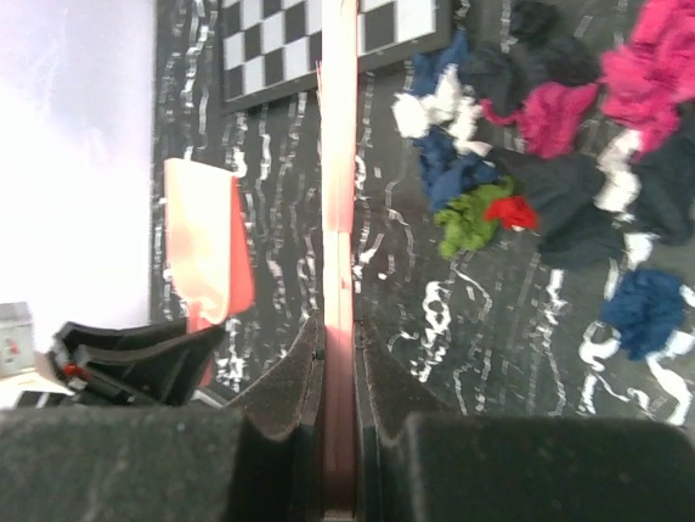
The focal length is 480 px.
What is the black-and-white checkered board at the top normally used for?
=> It looks like a board for playing games such as chess or checkers.
camera to the spot @ <337, 150> distance pls
Reply in plain English.
=> Roughly 5.1 inches.
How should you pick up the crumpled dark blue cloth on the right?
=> Pinch a raised fold of the fabric between your fingers and lift it gently.
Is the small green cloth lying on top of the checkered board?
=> No, it isn't.
